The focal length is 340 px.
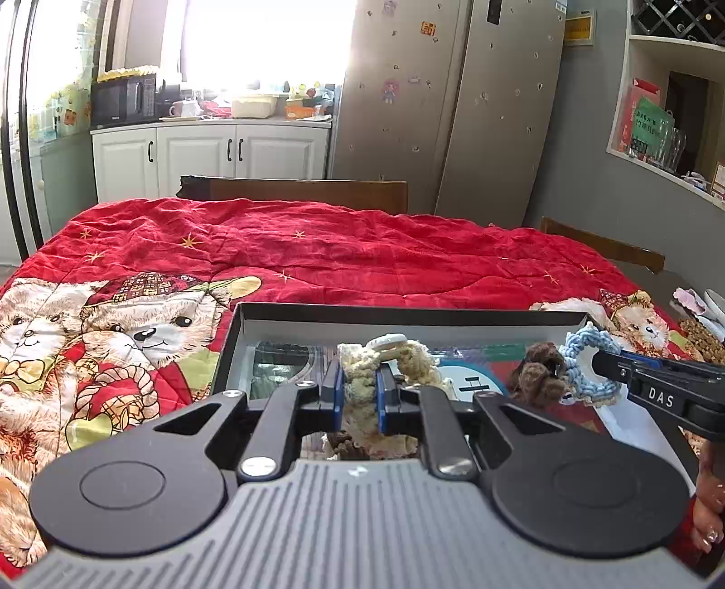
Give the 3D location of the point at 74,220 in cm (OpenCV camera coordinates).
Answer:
(-42.1, -9.9, 36.0)

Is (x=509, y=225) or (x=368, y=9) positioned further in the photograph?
(x=509, y=225)

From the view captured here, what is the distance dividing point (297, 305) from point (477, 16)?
1.381 metres

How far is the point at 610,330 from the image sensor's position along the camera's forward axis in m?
0.331

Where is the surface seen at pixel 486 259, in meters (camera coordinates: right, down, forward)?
(0.174, -0.039, 0.436)

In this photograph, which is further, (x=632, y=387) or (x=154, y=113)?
(x=154, y=113)

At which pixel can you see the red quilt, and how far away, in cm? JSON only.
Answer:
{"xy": [340, 254], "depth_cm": 37.9}

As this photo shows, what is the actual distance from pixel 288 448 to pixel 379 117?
1.289 metres

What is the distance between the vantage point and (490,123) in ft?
3.919

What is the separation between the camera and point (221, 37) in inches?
59.49

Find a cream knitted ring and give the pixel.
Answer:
[363,363]

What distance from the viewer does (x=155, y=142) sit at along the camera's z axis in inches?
54.56

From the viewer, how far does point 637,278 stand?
534mm

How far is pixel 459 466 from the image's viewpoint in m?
0.059

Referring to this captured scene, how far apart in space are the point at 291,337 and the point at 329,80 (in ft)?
5.856

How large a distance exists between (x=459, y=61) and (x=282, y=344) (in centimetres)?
130.2

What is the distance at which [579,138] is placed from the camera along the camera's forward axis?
1.097m

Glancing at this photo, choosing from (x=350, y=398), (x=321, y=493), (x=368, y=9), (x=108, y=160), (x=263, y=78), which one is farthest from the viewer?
(x=263, y=78)

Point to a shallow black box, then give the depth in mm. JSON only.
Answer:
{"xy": [408, 315], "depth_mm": 250}

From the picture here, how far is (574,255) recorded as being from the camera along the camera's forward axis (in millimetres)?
506
